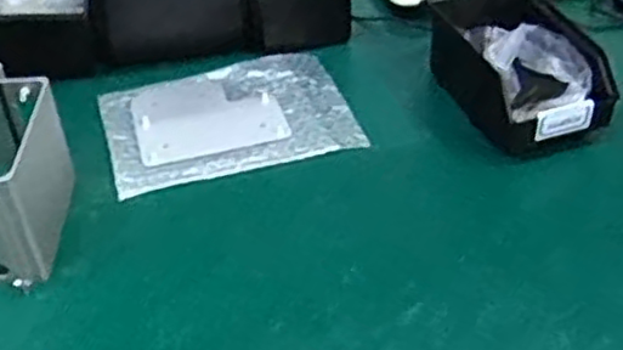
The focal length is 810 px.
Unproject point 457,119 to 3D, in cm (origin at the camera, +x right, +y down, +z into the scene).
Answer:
(13.3, -5.1, 74.1)

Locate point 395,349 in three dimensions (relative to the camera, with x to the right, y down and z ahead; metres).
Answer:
(0.058, 0.120, 0.559)

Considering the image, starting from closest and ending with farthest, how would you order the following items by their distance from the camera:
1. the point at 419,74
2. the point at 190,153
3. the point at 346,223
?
the point at 346,223 < the point at 190,153 < the point at 419,74

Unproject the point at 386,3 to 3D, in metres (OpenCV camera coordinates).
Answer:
(0.082, -0.187, 0.877)

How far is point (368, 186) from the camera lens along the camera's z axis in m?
0.675

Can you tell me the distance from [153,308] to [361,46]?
1.271ft

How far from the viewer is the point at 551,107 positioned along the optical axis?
27.30 inches

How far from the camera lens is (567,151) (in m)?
0.688

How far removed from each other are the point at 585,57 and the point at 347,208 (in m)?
0.251

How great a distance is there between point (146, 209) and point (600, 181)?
1.222ft

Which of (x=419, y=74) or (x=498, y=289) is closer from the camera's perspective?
(x=498, y=289)

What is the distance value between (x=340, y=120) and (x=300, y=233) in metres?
0.152

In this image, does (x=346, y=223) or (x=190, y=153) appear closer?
(x=346, y=223)

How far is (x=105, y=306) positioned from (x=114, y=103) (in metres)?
0.251

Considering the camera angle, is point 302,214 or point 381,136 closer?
point 302,214

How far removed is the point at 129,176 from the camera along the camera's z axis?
68.9 centimetres

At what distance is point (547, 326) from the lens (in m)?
0.568

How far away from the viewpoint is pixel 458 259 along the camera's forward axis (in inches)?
24.30

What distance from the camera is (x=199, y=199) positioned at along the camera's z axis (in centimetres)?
66.9

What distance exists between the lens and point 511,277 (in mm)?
600

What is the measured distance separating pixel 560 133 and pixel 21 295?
1.480 feet

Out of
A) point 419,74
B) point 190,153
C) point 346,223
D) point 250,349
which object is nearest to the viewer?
point 250,349

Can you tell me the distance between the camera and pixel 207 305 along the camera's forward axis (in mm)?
589
